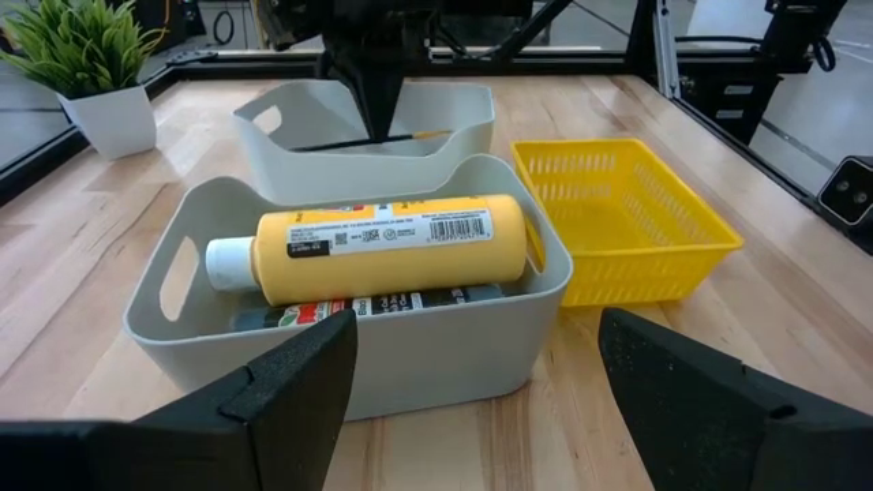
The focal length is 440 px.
Does the yellow bottle near 397,246 lie on the left-hand or right-hand side of the gripper?
Left, judging by the image.
Along the direction of approach, how far does the yellow bottle near 397,246 lie ahead of the tips? [inches]
That'd be 4.4 inches.
